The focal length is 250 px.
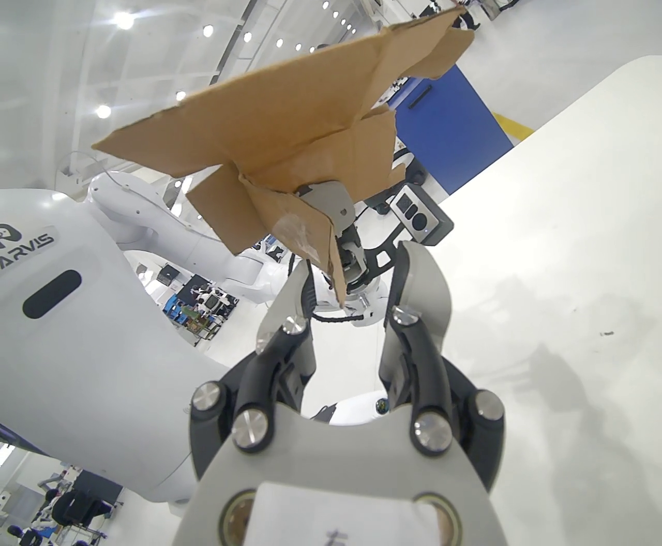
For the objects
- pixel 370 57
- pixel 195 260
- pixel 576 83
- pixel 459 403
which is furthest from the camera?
pixel 576 83

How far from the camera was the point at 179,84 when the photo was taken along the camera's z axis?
4.351 metres

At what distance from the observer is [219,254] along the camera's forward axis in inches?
18.37

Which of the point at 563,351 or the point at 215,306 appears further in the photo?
the point at 215,306

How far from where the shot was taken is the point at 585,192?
14.52 inches

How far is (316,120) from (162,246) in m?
0.461

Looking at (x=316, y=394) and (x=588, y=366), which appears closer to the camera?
(x=588, y=366)

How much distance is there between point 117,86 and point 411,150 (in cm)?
489.5

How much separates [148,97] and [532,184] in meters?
5.908

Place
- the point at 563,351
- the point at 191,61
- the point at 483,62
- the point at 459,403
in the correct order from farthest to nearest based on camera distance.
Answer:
the point at 191,61 > the point at 483,62 > the point at 563,351 > the point at 459,403

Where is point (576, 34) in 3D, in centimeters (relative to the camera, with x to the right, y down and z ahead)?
(205.5, -202.7, 197.8)

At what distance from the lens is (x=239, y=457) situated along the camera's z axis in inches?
2.06

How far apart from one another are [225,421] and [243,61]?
6.797m

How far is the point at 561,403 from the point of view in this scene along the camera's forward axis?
244 millimetres

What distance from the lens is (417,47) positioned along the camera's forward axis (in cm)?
10.5

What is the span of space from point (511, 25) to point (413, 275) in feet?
18.105

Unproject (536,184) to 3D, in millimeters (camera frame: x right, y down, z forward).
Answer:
(357, -146, 454)

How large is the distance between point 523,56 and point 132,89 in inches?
218.63

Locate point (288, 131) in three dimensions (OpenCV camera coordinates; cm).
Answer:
(-2.8, -7.1, 13.1)

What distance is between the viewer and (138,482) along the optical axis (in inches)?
11.93

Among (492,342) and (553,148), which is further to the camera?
(553,148)

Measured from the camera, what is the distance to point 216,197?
0.160 meters

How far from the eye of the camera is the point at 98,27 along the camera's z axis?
2.670 meters
